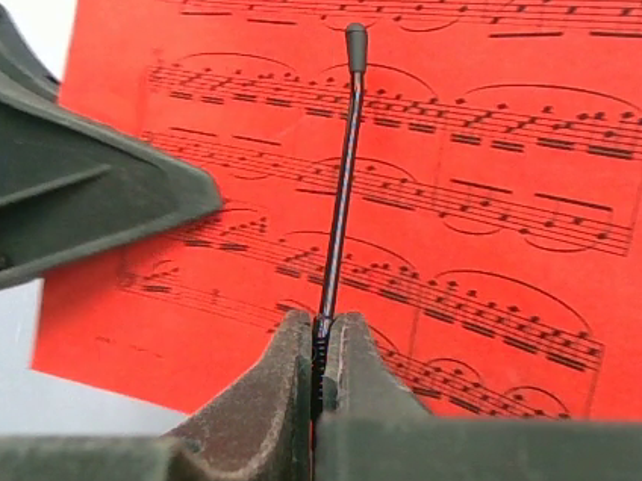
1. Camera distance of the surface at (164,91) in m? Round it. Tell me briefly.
About 0.21m from the camera.
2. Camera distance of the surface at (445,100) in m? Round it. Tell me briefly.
About 0.17m from the camera.
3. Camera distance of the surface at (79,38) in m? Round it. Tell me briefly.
About 0.22m from the camera.
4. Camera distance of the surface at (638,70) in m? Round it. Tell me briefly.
About 0.15m from the camera.
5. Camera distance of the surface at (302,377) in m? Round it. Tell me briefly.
About 0.10m from the camera.
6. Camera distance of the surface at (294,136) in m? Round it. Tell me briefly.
About 0.19m from the camera.
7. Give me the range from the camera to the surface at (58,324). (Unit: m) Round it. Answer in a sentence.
It's roughly 0.22m from the lens.
